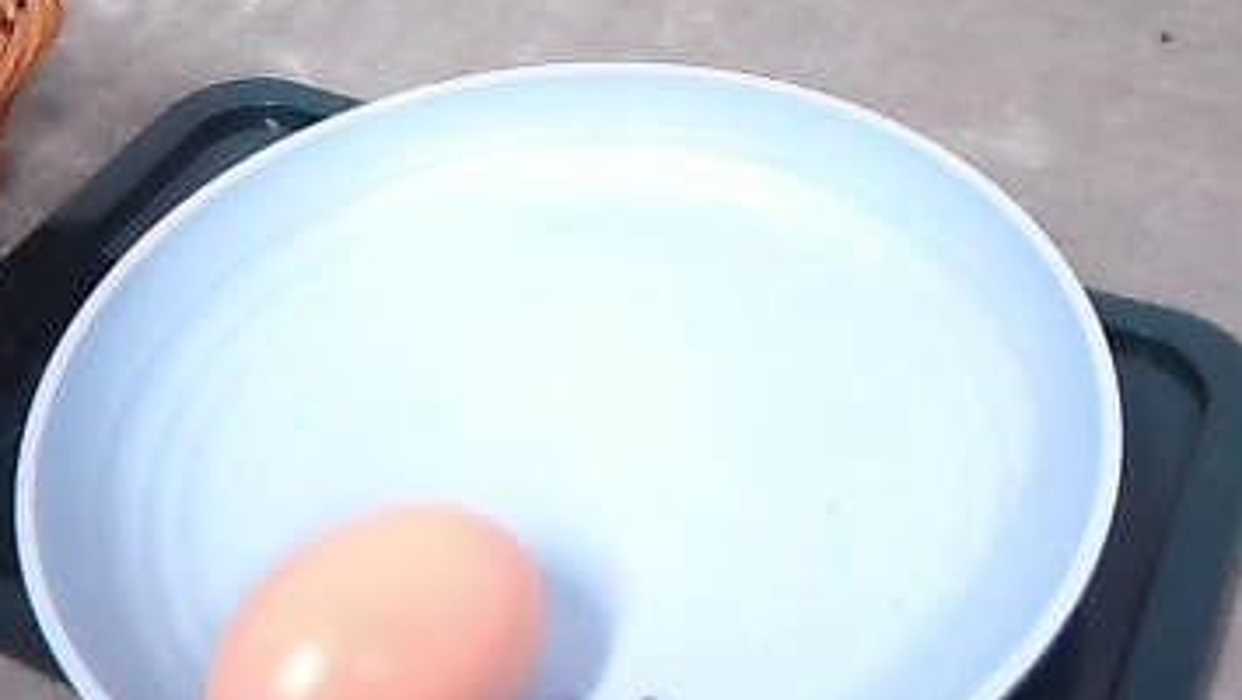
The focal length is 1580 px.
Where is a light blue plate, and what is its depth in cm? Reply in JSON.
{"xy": [725, 337], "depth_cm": 32.8}
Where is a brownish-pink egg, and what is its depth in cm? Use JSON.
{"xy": [376, 656], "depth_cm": 24.0}
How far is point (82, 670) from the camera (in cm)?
25.1
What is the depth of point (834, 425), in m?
0.309
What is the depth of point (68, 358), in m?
0.303
